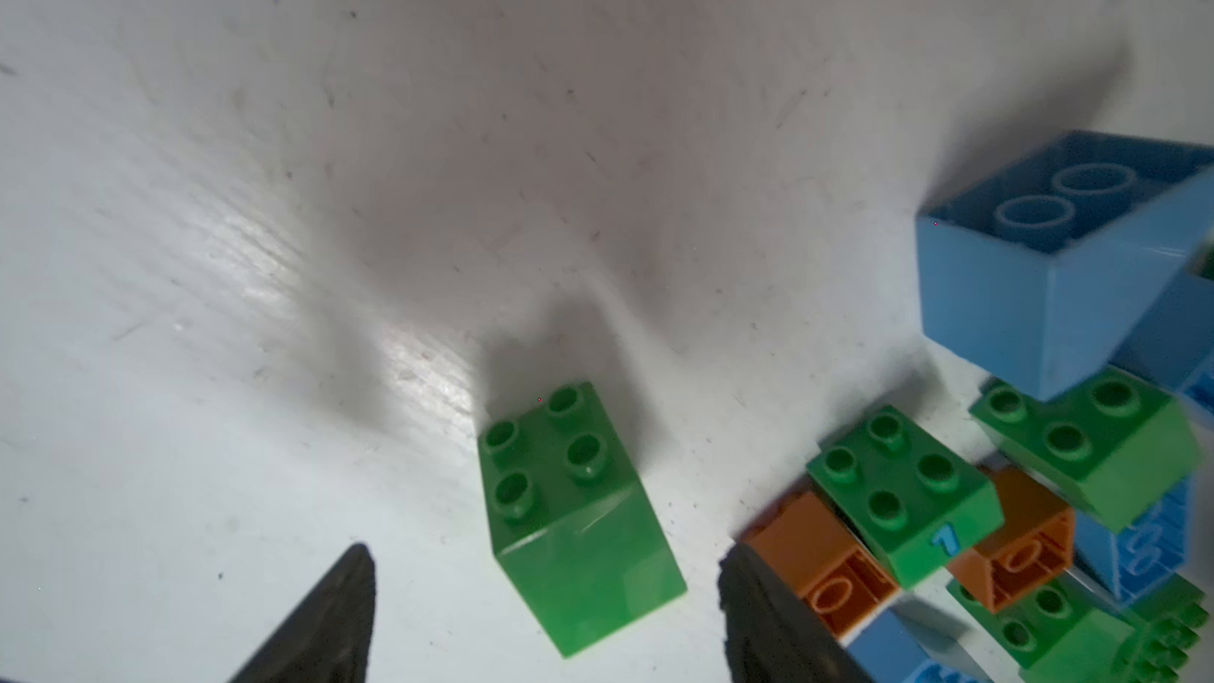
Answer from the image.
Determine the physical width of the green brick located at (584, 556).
To fit around the green brick located at (584, 556), the fingers should spread 31 millimeters.
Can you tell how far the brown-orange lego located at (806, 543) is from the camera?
The camera sees the brown-orange lego located at (806, 543) at a depth of 143 millimeters.
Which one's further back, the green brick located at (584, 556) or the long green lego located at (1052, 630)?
Between the green brick located at (584, 556) and the long green lego located at (1052, 630), the more distant from the lens is the long green lego.
